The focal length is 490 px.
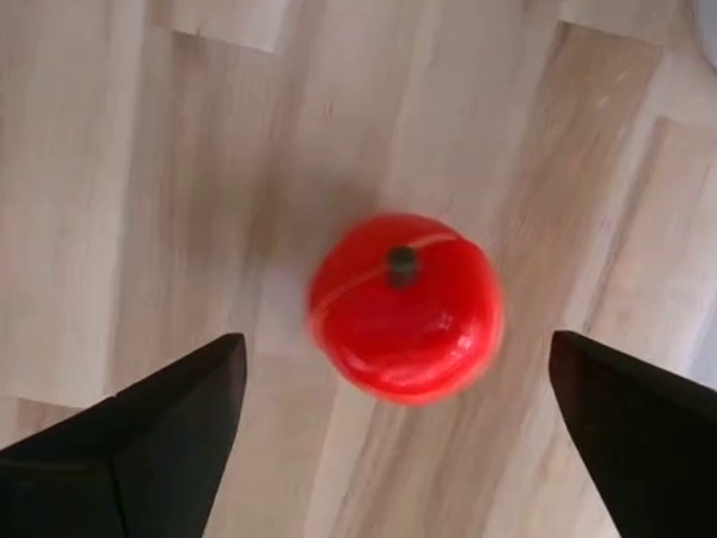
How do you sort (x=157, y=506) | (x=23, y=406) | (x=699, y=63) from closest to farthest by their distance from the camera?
(x=157, y=506), (x=699, y=63), (x=23, y=406)

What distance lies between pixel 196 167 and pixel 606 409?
14.4 centimetres

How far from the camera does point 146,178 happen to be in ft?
0.561

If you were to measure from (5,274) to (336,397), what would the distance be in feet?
0.428

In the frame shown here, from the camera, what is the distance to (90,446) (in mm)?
60

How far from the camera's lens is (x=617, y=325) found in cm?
19.0

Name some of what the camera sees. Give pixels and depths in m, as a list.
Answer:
- dark stem (401, 265): 0.128 m

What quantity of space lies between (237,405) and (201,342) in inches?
3.58

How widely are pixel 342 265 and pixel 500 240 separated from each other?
0.068 m

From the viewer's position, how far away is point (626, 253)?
0.183 meters

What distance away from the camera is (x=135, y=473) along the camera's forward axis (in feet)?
0.209

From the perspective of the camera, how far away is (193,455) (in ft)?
0.262

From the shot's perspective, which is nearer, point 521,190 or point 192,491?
point 192,491

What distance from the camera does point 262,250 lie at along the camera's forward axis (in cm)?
17.8

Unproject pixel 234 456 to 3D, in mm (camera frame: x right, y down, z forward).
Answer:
(-50, 76, 198)

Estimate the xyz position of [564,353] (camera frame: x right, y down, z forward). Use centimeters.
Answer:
(4.1, 1.7, 9.9)

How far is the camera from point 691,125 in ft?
0.568

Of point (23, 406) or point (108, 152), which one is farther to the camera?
point (23, 406)
